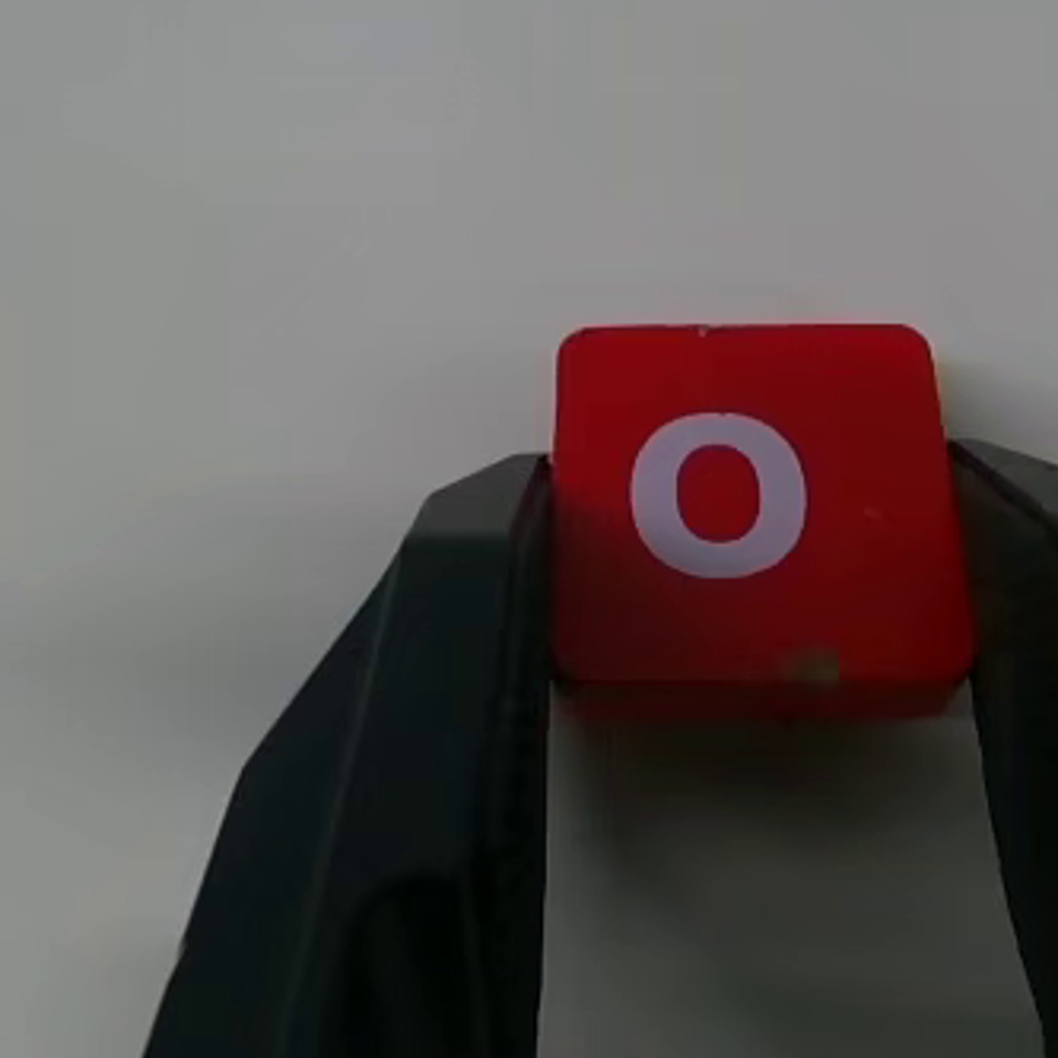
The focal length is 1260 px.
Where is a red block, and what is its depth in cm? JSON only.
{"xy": [751, 478], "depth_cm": 9.5}
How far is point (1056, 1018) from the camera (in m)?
0.074
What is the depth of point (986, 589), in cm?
8.6
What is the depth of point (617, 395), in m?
0.098
